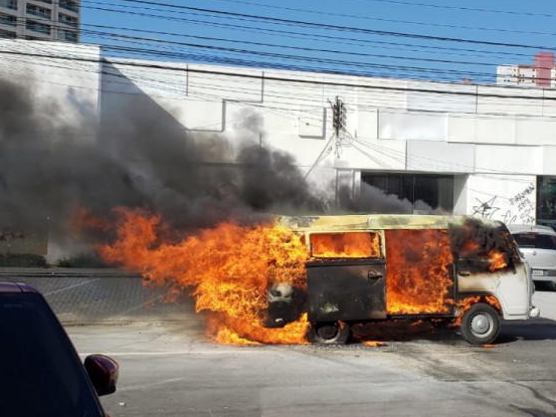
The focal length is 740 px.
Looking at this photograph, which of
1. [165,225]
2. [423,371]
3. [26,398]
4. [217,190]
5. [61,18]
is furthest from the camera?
[61,18]

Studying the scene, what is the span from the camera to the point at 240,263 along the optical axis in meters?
10.9

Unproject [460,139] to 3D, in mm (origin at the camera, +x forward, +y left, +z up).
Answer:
(25846, -6467, 2451)

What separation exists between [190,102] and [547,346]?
48.2ft

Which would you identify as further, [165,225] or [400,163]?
[400,163]

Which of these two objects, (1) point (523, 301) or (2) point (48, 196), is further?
(2) point (48, 196)

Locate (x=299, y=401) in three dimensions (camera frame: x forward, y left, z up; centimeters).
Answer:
(796, -23, -205)

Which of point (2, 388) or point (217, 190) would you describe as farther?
point (217, 190)

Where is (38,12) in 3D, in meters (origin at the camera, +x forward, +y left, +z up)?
(15.22, 4.80, 3.95)

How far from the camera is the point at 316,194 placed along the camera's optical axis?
18599 mm

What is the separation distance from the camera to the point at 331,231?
35.9 ft

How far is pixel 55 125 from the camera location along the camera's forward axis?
1726 cm

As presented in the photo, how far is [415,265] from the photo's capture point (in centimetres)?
1095

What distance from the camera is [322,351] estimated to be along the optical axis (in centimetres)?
1071

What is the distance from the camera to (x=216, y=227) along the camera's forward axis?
1174cm

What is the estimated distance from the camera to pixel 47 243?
17.3 meters

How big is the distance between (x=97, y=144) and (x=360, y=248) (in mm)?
8658

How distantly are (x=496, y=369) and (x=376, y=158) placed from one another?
627 inches

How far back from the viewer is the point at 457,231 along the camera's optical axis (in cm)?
1101

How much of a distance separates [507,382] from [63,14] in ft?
52.6

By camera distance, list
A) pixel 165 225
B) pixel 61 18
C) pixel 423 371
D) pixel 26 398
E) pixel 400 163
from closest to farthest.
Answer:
pixel 26 398 → pixel 423 371 → pixel 165 225 → pixel 61 18 → pixel 400 163

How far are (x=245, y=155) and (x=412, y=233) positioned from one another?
888 cm

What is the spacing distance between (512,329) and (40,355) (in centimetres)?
1106
